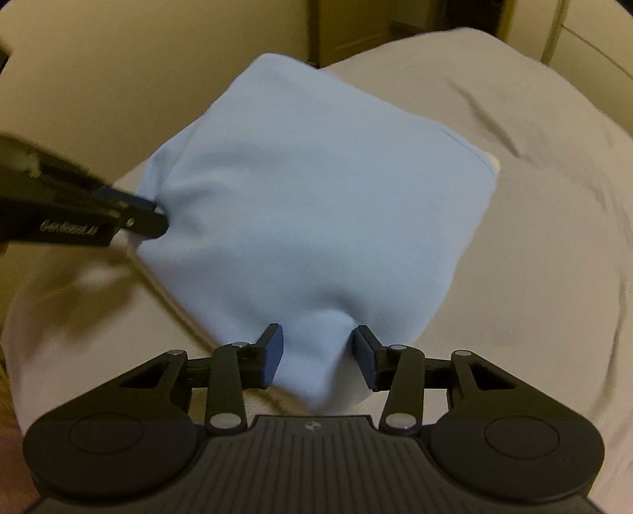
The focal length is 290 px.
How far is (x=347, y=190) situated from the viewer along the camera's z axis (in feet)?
0.534

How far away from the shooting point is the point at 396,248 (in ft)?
0.496

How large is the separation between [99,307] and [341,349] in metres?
0.200

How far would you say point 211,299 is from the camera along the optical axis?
0.159 metres

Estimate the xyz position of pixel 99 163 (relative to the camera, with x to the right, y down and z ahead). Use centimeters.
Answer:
(-85.0, -42.3, 85.0)

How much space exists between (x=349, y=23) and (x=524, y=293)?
5.941 feet

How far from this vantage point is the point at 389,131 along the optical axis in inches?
7.22

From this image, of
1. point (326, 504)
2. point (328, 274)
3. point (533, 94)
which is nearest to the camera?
point (326, 504)

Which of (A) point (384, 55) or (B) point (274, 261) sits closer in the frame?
(B) point (274, 261)

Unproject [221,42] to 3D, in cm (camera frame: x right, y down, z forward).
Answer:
(-42.0, -99.4, 93.3)

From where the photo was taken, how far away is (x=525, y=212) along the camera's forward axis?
0.282 m

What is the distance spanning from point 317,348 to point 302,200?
8.1cm

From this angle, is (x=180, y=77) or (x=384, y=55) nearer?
(x=384, y=55)

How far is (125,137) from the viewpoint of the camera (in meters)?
0.885

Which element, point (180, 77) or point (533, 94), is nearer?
point (533, 94)

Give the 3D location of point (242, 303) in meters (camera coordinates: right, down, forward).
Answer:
(-0.041, 0.017, 0.155)

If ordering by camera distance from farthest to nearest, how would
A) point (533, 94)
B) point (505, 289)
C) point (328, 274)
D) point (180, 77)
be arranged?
point (180, 77), point (533, 94), point (505, 289), point (328, 274)

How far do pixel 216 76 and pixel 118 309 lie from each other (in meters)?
1.286

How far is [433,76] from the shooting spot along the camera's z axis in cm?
41.8

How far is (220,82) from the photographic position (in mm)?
1098

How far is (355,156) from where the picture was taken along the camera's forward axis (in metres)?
0.171

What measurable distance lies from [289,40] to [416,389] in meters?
1.700

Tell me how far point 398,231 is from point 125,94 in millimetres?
1163
